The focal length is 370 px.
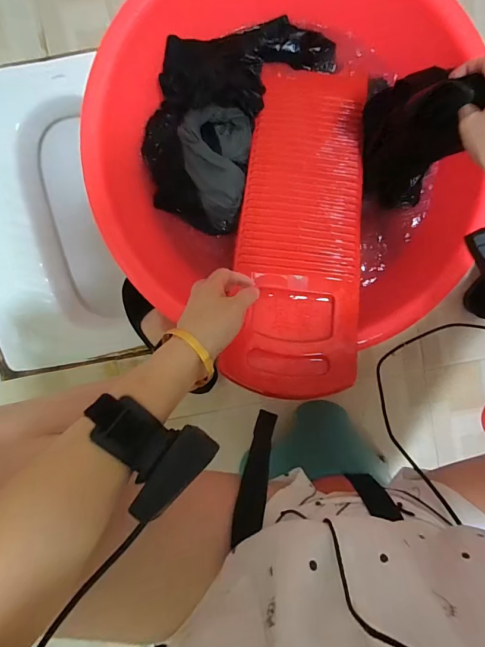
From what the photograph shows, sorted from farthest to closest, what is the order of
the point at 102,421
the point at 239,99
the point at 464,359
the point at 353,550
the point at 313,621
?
the point at 464,359, the point at 239,99, the point at 102,421, the point at 353,550, the point at 313,621

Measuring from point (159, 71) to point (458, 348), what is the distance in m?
0.74

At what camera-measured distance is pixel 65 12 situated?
2.047ft

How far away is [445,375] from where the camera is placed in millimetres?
739

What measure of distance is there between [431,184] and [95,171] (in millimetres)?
539

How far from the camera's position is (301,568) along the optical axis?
0.26 meters

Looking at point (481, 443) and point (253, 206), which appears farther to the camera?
point (481, 443)

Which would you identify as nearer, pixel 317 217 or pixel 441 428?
pixel 317 217

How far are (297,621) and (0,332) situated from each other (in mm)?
740

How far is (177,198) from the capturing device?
0.61 m

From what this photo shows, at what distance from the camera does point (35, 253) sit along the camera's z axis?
0.74 m

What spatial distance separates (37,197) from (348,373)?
67.1 cm

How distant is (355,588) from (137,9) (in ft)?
2.10

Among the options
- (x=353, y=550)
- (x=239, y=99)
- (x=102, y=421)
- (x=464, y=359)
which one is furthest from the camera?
(x=464, y=359)

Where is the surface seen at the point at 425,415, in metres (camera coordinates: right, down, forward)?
(0.384, 0.184, 0.756)

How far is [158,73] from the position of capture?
52.3cm

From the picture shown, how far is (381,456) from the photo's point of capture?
0.71 meters

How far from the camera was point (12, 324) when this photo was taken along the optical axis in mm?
762

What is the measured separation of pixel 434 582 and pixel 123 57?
0.64 meters

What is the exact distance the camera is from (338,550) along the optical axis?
0.837ft

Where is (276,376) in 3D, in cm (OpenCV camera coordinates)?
(5.0, 6.7, 51.3)

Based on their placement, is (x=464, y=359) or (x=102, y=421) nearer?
(x=102, y=421)

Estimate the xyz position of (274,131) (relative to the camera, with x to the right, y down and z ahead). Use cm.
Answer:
(5.4, -31.9, 56.3)
